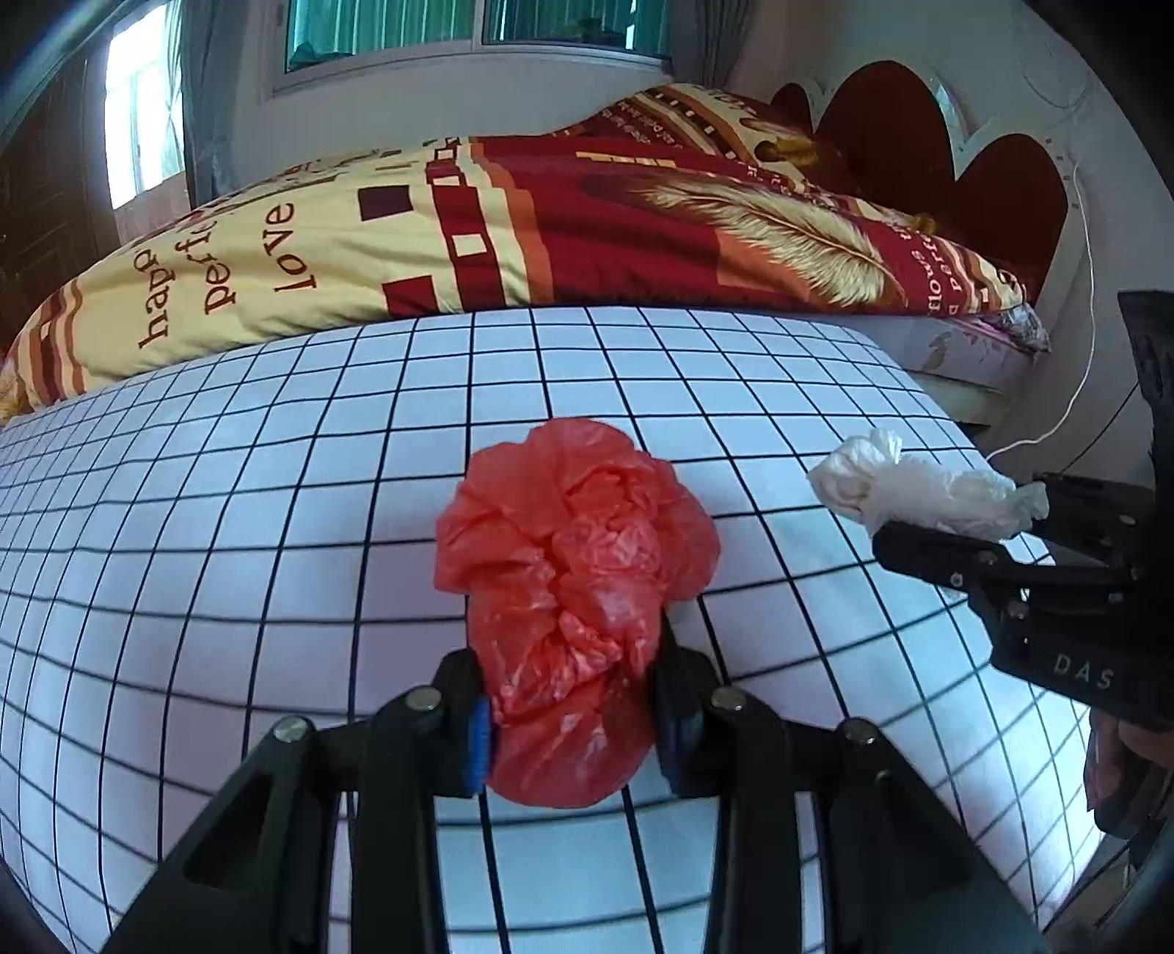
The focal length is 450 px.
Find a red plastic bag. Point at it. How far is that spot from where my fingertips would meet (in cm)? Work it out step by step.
Where the fingertips would meet: pixel (572, 617), depth ≈ 13.1 cm
Red plastic bag: pixel (569, 534), depth ≈ 9.6 cm
Forward = object depth - fingertip depth = 9.6 - 13.1 = -3.5 cm
Right of the fingertips ≈ -0.1 cm
Down from the fingertips ≈ -2.7 cm
Straight-line distance = √(forward² + right² + down²) = √((-3.5)² + (-0.1)² + (-2.7)²) = 4.4 cm
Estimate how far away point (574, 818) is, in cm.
11.6
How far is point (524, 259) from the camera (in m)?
0.335
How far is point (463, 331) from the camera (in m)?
0.312
